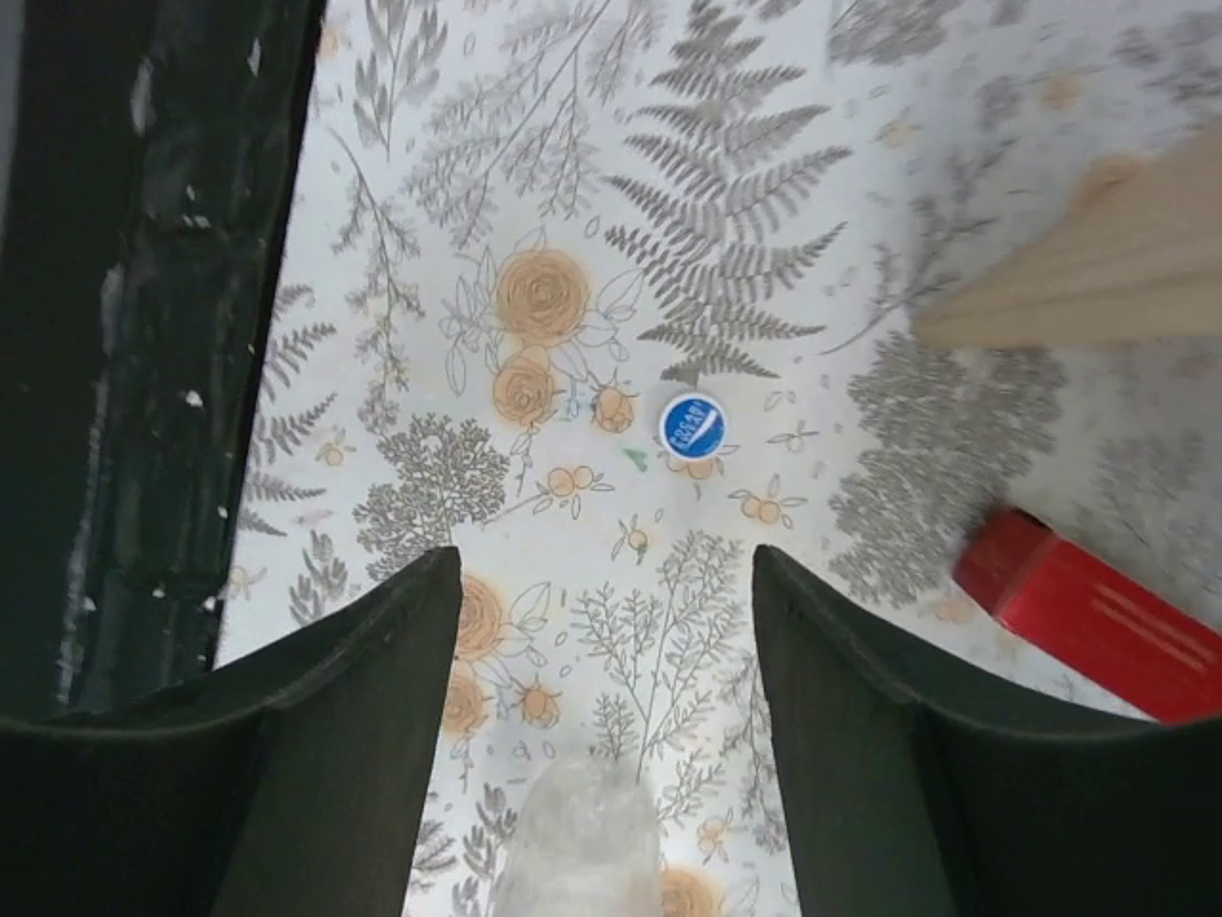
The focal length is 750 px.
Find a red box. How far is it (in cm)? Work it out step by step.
Position in the image: (1051, 591)
Edge pixels: (1070, 666), (1125, 579)
Size in pixels = √((1125 − 1070)² + (666 − 579)²) = 103 px
Actual size ≈ 3.8 cm
Distance = focal length × actual size / size in pixels = 750 × 3.8 / 103 = 27.7 cm
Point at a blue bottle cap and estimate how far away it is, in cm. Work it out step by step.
Position in the image: (694, 419)
Edge pixels: (693, 392), (693, 461)
Size in pixels = 461 − 392 = 69 px
Actual size ≈ 2.8 cm
Distance = focal length × actual size / size in pixels = 750 × 2.8 / 69 = 30.4 cm
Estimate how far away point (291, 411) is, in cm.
33.1
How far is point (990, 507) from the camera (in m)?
0.32
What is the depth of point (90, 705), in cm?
35.7
